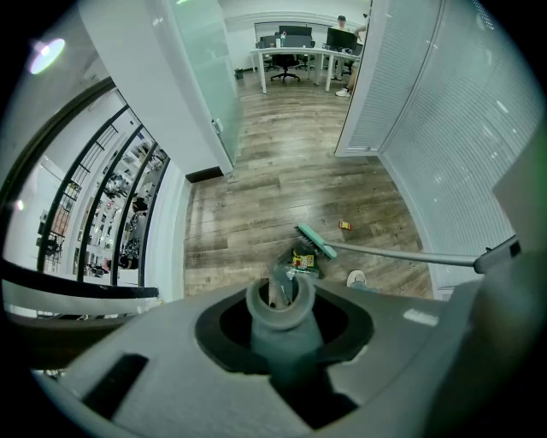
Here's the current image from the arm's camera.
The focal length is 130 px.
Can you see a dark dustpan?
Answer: Yes.
